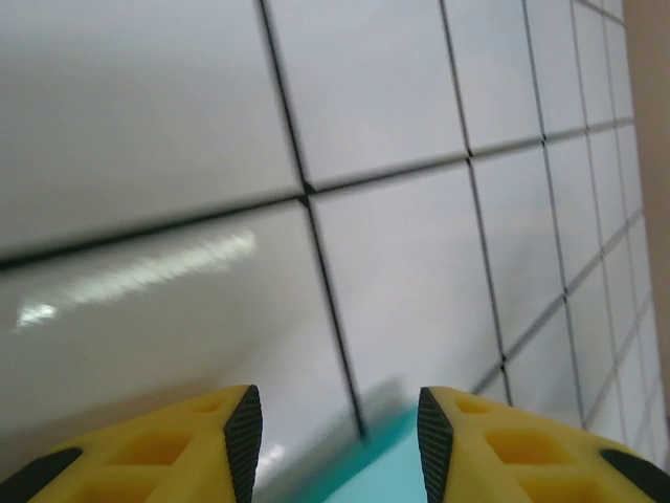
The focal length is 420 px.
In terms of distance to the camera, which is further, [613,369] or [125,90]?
[613,369]

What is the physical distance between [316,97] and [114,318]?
0.081 meters

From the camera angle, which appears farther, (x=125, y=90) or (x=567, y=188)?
(x=567, y=188)

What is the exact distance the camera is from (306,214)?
0.387ft

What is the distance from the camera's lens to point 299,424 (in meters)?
0.113

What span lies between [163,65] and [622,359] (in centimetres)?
42.9

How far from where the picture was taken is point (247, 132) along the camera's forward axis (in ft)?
0.346

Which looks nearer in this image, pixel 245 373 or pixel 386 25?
pixel 245 373

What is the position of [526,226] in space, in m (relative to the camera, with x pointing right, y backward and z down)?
(0.107, -0.228, -0.015)

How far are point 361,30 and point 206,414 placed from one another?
0.126 meters

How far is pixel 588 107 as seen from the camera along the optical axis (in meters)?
0.329

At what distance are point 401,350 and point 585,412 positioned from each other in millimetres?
225

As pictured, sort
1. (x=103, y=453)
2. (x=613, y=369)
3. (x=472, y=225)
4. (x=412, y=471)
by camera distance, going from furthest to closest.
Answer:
(x=613, y=369) > (x=472, y=225) > (x=412, y=471) > (x=103, y=453)

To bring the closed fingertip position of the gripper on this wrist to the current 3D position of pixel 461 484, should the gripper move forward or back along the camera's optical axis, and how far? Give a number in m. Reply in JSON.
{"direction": "back", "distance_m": 0.025}

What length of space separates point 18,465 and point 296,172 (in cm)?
8.7

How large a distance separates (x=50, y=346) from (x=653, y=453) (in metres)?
0.581

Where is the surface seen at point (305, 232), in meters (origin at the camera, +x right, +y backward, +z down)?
(-0.008, -0.118, -0.006)

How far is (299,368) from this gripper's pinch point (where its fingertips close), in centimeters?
2.3

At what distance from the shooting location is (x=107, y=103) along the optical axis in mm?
83

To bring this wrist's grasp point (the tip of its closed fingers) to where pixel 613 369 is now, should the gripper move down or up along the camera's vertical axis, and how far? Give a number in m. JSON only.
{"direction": "down", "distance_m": 0.063}

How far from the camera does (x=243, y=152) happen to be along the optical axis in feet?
0.343

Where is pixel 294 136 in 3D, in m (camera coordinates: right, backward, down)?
(-0.011, -0.116, -0.033)

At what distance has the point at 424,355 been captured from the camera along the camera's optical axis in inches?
6.13

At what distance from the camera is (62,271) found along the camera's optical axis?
0.076 meters

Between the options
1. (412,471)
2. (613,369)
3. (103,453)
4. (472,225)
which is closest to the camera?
(103,453)

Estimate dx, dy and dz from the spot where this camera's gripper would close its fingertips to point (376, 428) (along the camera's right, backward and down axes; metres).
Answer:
(0.013, -0.042, 0.023)

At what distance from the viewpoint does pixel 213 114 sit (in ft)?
0.325
